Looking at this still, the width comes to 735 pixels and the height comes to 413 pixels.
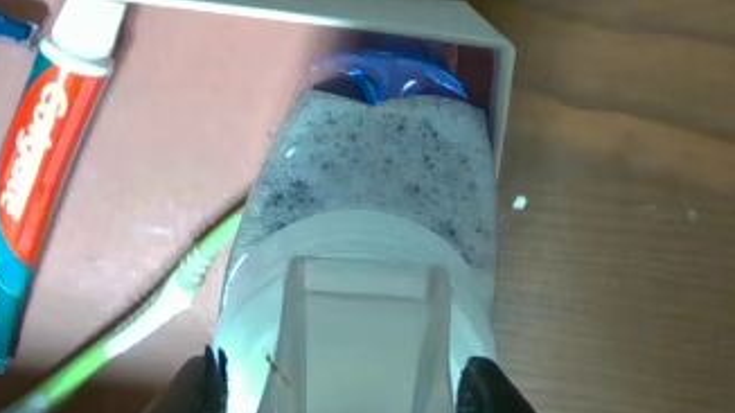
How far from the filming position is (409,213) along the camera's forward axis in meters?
0.122

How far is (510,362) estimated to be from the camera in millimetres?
261

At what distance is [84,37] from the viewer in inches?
8.12

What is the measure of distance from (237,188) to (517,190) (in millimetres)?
91

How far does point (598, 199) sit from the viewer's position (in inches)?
9.41

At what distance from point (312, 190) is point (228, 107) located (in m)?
0.110

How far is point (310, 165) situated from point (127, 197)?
0.422 ft

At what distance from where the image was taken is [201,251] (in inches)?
9.63

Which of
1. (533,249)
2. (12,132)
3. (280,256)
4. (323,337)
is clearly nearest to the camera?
(323,337)

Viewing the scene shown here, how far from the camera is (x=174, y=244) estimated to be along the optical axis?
246mm

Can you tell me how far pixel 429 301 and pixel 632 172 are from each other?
166 millimetres

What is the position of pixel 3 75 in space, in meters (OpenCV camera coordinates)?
(-0.116, -0.041, 0.225)

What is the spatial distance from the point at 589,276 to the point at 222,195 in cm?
12.5

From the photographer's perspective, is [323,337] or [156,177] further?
[156,177]

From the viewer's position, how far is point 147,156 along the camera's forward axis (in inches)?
9.26

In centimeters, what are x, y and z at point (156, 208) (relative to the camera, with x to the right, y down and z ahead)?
(-7.0, 0.1, 24.2)

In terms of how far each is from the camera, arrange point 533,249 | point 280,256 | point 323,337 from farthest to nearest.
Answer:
point 533,249
point 280,256
point 323,337

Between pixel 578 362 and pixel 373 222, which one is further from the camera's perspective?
pixel 578 362

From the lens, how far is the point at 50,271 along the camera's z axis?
0.822ft

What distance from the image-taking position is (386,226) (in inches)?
4.72

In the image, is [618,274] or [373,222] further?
[618,274]

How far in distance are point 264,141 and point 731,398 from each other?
184mm

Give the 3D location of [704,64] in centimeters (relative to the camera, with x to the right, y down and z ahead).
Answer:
(10.2, -4.3, 22.3)
